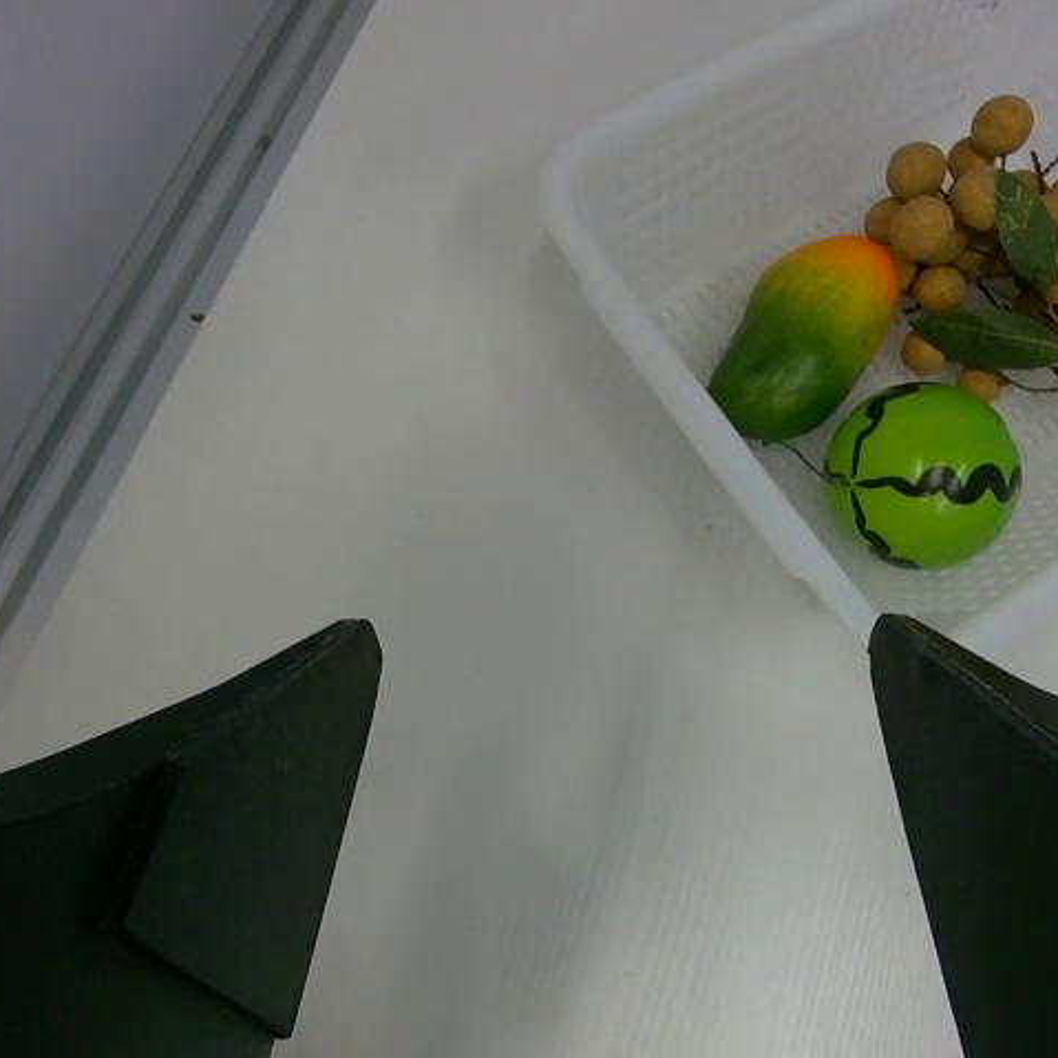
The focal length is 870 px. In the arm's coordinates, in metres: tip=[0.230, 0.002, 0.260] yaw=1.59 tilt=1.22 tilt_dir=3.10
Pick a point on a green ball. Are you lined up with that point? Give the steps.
Green ball: pixel (922, 473)
Going straight down, the gripper lands at: (549, 760)
Error right in the picture: about 0.144 m
Error up in the picture: about 0.106 m
Picture right, in the arm's axes = (cos(yaw), sin(yaw)) = (cos(1.59), sin(1.59)) = (-0.019, 1.000)
Picture up, in the arm's axes = (-sin(yaw), cos(yaw)) = (-1.000, -0.019)
Move = error right * picture right + error up * picture up = 0.144 * (-0.019, 1.000) + 0.106 * (-1.000, -0.019) = (-0.109, 0.142) m
Target = tip + move = (0.230, 0.002) + (-0.109, 0.142) = (0.121, 0.144) m
Length of the move = sqrt((-0.109)^2 + 0.142^2) = 0.179 m
Lined up (within 0.02 m)? 0.179 >= 0.02, so no
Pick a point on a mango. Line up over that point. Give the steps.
Mango: pixel (805, 334)
Going straight down, the gripper lands at: (549, 760)
Error right in the picture: about 0.107 m
Error up in the picture: about 0.181 m
Picture right, in the arm's axes = (cos(yaw), sin(yaw)) = (cos(1.59), sin(1.59)) = (-0.019, 1.000)
Picture up, in the arm's axes = (-sin(yaw), cos(yaw)) = (-1.000, -0.019)
Move = error right * picture right + error up * picture up = 0.107 * (-0.019, 1.000) + 0.181 * (-1.000, -0.019) = (-0.183, 0.104) m
Target = tip + move = (0.230, 0.002) + (-0.183, 0.104) = (0.047, 0.106) m
Length of the move = sqrt((-0.183)^2 + 0.104^2) = 0.210 m
Lined up to begin with (within 0.02 m)? 0.210 >= 0.02, so no
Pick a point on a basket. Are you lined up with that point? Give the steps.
Basket: pixel (783, 177)
Going straight down, the gripper lands at: (549, 760)
Error right in the picture: about 0.112 m
Error up in the picture: about 0.290 m
Picture right, in the arm's axes = (cos(yaw), sin(yaw)) = (cos(1.59), sin(1.59)) = (-0.019, 1.000)
Picture up, in the arm's axes = (-sin(yaw), cos(yaw)) = (-1.000, -0.019)
Move = error right * picture right + error up * picture up = 0.112 * (-0.019, 1.000) + 0.290 * (-1.000, -0.019) = (-0.292, 0.106) m
Target = tip + move = (0.230, 0.002) + (-0.292, 0.106) = (-0.062, 0.108) m
Length of the move = sqrt((-0.292)^2 + 0.106^2) = 0.311 m
Lined up (within 0.02 m)? 0.311 >= 0.02, so no
